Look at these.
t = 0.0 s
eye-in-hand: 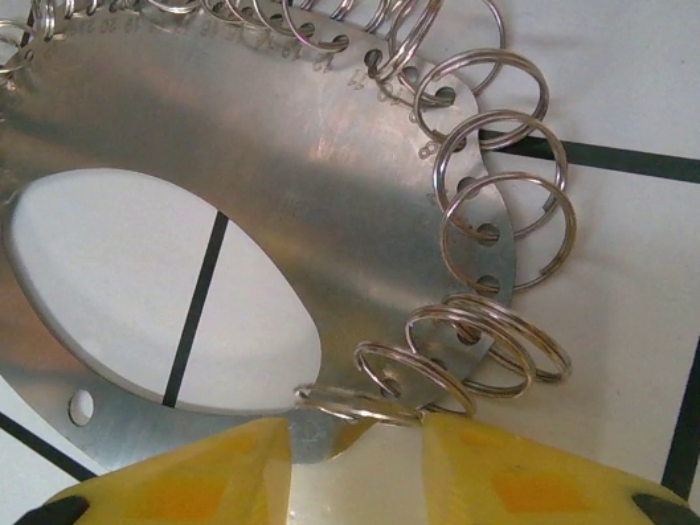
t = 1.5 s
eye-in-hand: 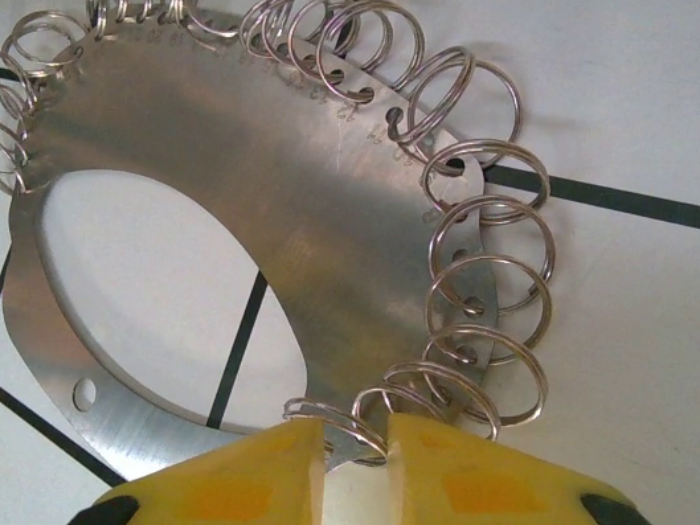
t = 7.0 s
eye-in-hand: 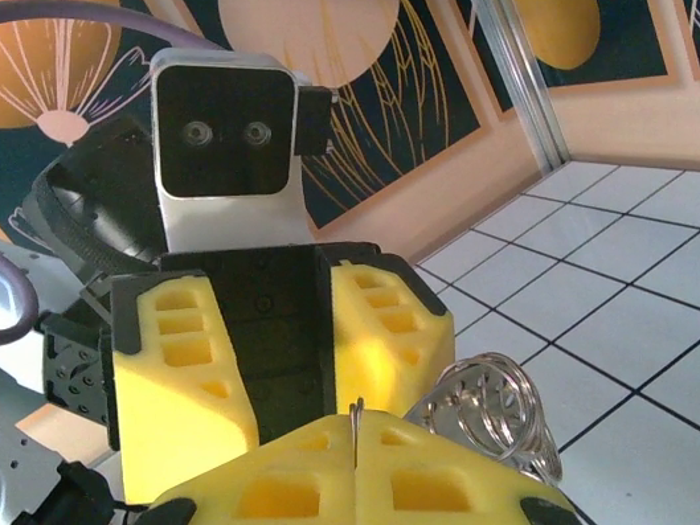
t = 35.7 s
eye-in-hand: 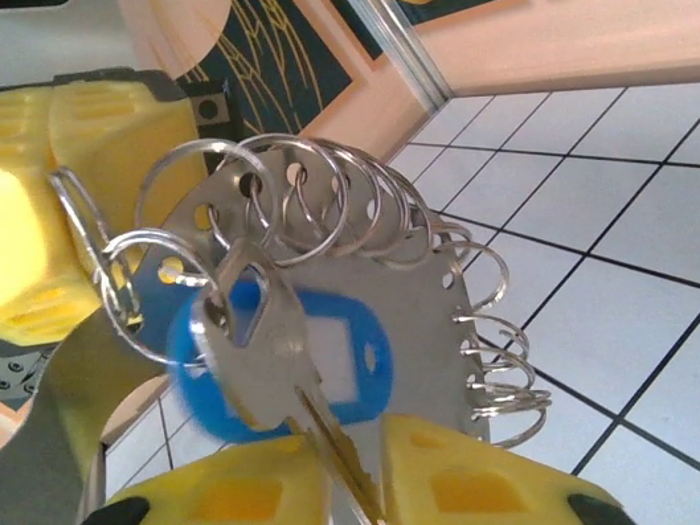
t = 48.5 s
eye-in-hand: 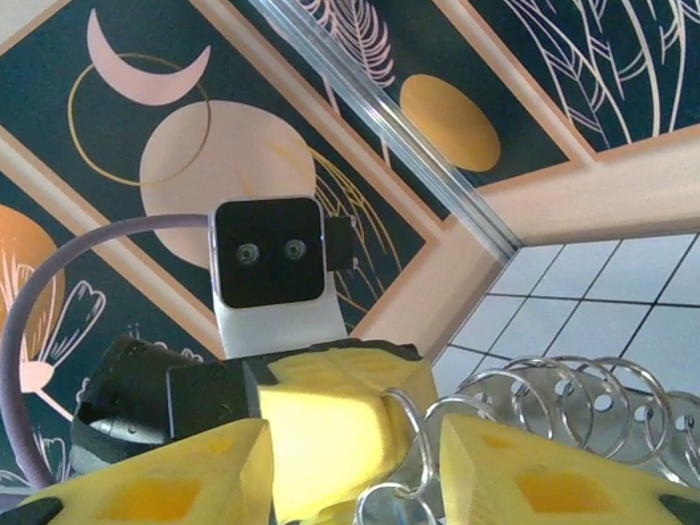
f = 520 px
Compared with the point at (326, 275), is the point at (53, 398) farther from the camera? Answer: yep
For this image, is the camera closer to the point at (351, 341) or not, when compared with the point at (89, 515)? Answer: nope
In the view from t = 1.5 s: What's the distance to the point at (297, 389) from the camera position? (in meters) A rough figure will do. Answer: 0.12 metres
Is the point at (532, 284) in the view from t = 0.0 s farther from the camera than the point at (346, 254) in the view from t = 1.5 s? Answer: nope
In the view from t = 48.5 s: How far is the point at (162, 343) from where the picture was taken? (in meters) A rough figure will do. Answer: 0.72 metres
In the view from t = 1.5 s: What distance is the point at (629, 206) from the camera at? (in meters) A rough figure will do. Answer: 0.10 metres
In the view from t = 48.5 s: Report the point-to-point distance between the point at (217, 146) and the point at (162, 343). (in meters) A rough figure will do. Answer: 0.29 metres
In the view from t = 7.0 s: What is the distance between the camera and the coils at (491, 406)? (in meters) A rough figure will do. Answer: 0.11 metres
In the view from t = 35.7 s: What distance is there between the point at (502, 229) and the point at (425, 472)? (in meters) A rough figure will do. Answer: 0.44 metres
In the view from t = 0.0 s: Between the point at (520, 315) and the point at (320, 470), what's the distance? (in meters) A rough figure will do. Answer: 0.05 metres
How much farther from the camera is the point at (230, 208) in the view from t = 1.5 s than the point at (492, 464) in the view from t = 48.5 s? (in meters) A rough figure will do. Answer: 0.06 metres
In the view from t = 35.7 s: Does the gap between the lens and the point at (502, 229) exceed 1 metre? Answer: nope
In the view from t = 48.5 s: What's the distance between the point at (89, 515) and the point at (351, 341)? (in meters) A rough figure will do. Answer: 0.14 metres
